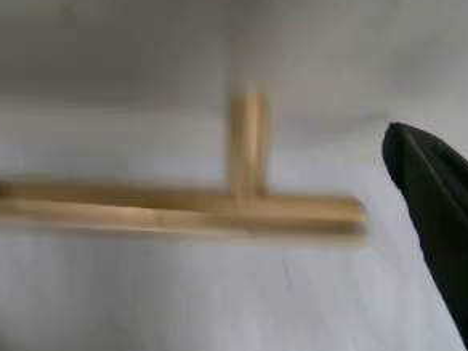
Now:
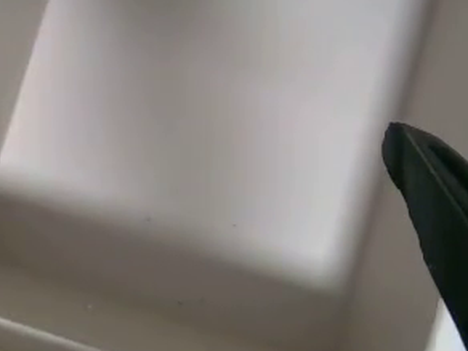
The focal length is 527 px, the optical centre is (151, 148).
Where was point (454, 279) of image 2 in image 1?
on the gripper
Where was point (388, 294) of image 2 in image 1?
out of view
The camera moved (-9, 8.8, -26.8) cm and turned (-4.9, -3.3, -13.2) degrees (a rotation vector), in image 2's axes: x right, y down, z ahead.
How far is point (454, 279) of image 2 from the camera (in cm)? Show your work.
Same point in image 1: it moves with the camera, so can't triangulate
Depth ≈ 10.5 cm
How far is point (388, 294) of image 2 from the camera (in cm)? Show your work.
Same point in image 1: out of view, so can't triangulate
Depth ≈ 37.4 cm
